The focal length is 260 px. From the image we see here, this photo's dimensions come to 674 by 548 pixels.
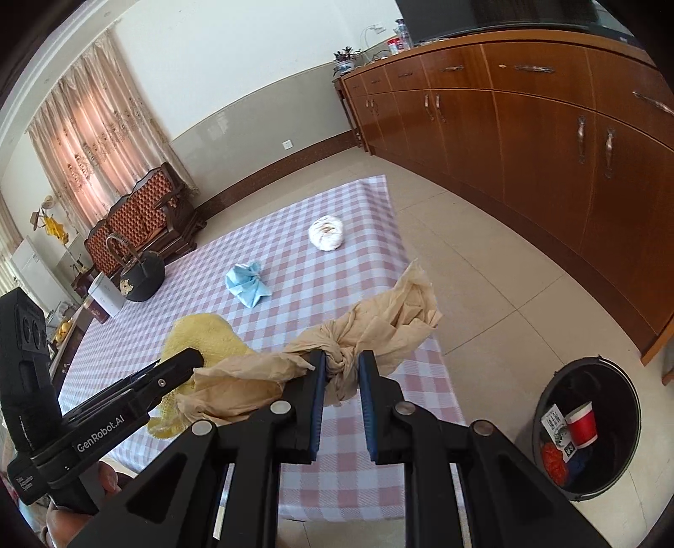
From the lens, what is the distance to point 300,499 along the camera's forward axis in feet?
0.467

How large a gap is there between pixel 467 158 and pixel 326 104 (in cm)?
187.7

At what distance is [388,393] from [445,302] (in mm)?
748

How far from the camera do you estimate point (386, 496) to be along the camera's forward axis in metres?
0.128

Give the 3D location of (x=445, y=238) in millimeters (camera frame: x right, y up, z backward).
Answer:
(426, 208, -973)

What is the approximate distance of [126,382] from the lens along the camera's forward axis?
140 millimetres

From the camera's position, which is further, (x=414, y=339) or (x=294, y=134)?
(x=294, y=134)

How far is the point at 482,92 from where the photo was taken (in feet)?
1.881

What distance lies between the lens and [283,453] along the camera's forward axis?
0.064 metres

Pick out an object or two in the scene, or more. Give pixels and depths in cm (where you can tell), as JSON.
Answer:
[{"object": "black bin", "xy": [588, 426]}, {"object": "crumpled tan paper", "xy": [379, 312]}, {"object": "checked tablecloth", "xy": [295, 261], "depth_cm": 35.9}]

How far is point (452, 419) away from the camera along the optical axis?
171 mm

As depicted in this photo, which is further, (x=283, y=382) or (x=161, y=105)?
(x=161, y=105)

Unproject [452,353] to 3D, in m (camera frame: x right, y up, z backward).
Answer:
(0.307, -0.172, -0.643)

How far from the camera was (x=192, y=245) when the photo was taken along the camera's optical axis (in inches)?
77.74

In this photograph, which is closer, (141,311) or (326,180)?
(141,311)

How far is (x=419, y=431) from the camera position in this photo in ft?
0.218

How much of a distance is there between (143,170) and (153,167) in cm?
14.5

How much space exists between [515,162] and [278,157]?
2.300 meters
